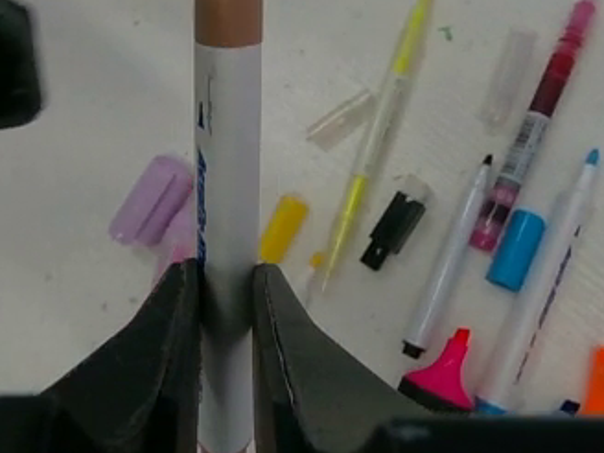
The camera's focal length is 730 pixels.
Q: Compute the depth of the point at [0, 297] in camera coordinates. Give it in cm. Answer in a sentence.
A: The camera is separated from the point at [0, 297] by 35.9 centimeters.
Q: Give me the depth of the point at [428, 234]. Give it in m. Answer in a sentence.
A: From the viewpoint of this photo, the point at [428, 234] is 0.308 meters away.
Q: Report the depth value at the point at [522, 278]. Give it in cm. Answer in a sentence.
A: Relative to the camera, the point at [522, 278] sits at a depth of 29.2 centimeters.
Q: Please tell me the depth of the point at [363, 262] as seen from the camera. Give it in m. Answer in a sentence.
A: In this image, the depth of the point at [363, 262] is roughly 0.306 meters.
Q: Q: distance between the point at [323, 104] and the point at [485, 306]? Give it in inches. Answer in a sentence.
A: The distance of the point at [323, 104] from the point at [485, 306] is about 4.4 inches.
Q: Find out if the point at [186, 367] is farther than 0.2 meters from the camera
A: no
